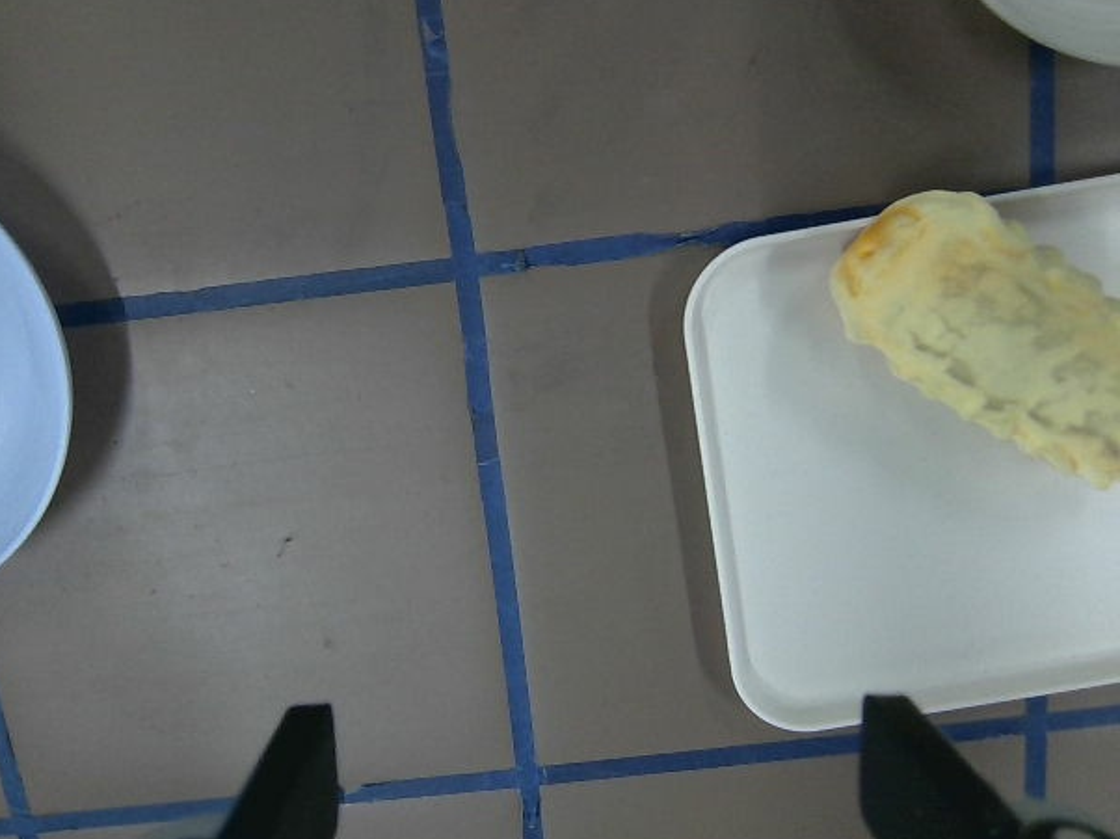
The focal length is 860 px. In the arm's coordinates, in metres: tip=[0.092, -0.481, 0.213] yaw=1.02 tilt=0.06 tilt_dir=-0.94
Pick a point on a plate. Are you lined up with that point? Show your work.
Plate: at (903, 555)
Where the gripper would land: (568, 466)
Gap right in the picture ≈ 0.147 m
Gap up in the picture ≈ -0.042 m
Picture right, in the arm's axes = (cos(yaw), sin(yaw)) = (cos(1.02), sin(1.02)) = (0.523, 0.852)
Picture up, in the arm's axes = (-sin(yaw), cos(yaw)) = (-0.852, 0.523)
Move = gap right × picture right + gap up × picture up = 0.147 × (0.523, 0.852) + (-0.042) × (-0.852, 0.523) = (0.113, 0.103) m
Target = tip + move = (0.092, -0.481) + (0.113, 0.103) = (0.205, -0.378) m
Length of the move = √(0.113² + 0.103²) = 0.153 m
Lined up (within 0.02 m)? 0.153 ≥ 0.02, so no
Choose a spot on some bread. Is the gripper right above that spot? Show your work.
Bread: at (981, 317)
Where the gripper would land: (568, 466)
Gap right in the picture ≈ 0.150 m
Gap up in the picture ≈ 0.065 m
Picture right, in the arm's axes = (cos(yaw), sin(yaw)) = (cos(1.02), sin(1.02)) = (0.523, 0.852)
Picture up, in the arm's axes = (-sin(yaw), cos(yaw)) = (-0.852, 0.523)
Move = gap right × picture right + gap up × picture up = 0.150 × (0.523, 0.852) + 0.065 × (-0.852, 0.523) = (0.023, 0.162) m
Target = tip + move = (0.092, -0.481) + (0.023, 0.162) = (0.115, -0.319) m
Length of the move = √(0.023² + 0.162²) = 0.164 m
Lined up (within 0.02 m)? 0.164 ≥ 0.02, so no
